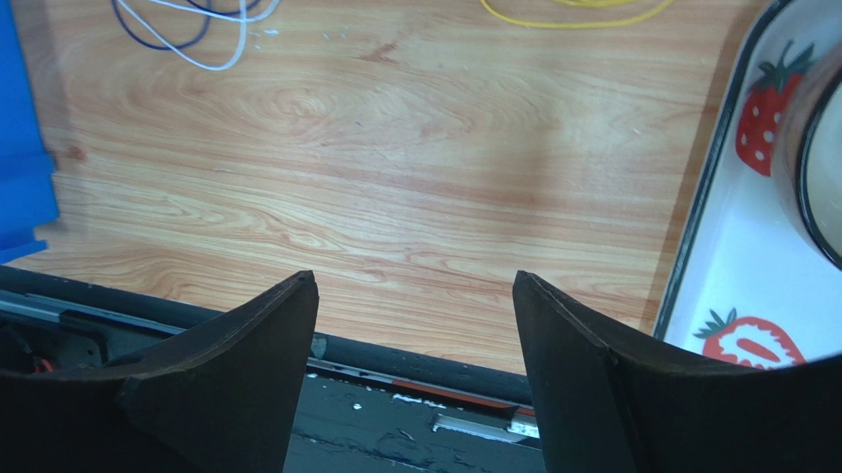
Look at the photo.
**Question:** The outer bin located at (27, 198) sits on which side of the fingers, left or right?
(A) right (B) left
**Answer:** B

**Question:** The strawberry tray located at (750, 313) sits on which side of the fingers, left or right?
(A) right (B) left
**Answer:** A

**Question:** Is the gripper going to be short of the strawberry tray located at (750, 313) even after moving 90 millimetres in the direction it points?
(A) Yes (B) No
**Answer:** B

